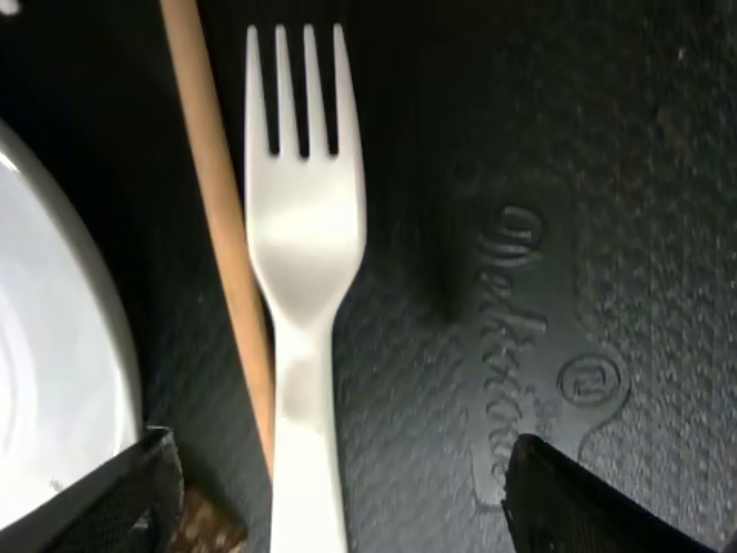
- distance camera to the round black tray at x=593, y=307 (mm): 116
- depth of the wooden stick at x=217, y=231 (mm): 107
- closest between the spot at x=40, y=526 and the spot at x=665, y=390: spot at x=40, y=526
